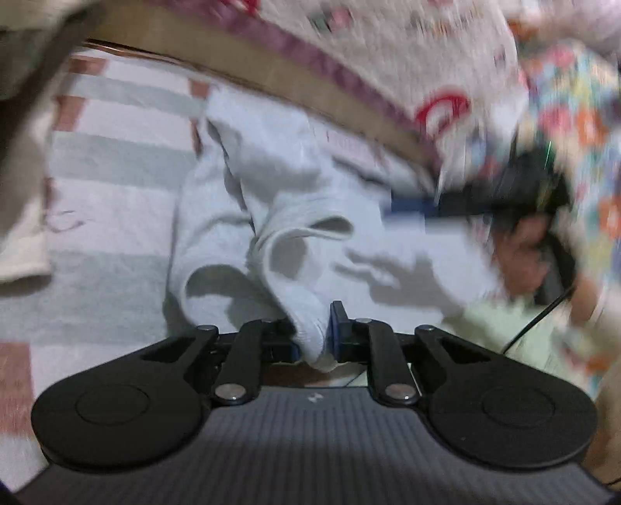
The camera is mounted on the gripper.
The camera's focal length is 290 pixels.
Q: At which pixel can you see the striped bedsheet, and how far away, in centimeters?
A: 113,163, 19 centimeters
